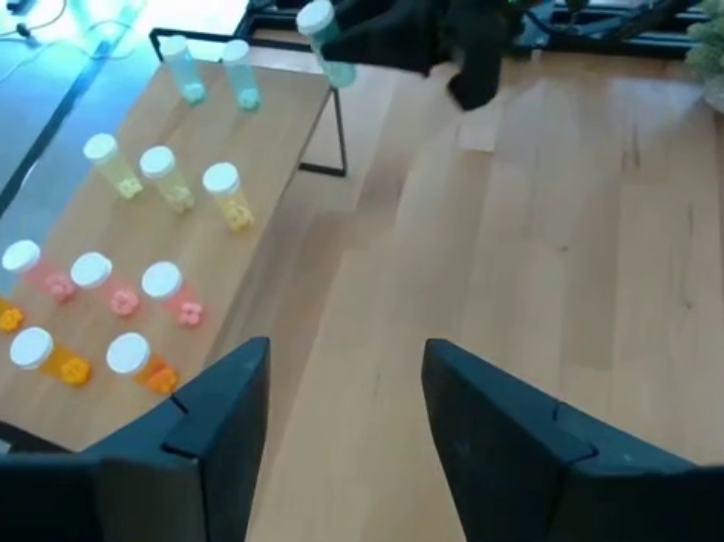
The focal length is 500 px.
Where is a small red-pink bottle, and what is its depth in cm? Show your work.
Position in the image: (25, 261)
Endpoints: (7, 248), (76, 290)
Size in the image = √((76 − 7)² + (290 − 248)²) = 81 px
Physical size ≈ 6.4 cm
Distance from the camera = focal length × physical size / size in the image = 500 × 6.4 / 81 = 39.5 cm
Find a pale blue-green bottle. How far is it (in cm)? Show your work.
Position in the image: (234, 60)
Endpoints: (232, 40), (248, 109)
Size in the image = √((248 − 232)² + (109 − 40)²) = 71 px
Physical size ≈ 6.4 cm
Distance from the camera = focal length × physical size / size in the image = 500 × 6.4 / 71 = 45.1 cm
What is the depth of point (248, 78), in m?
0.469
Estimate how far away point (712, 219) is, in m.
0.524
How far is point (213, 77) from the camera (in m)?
0.523
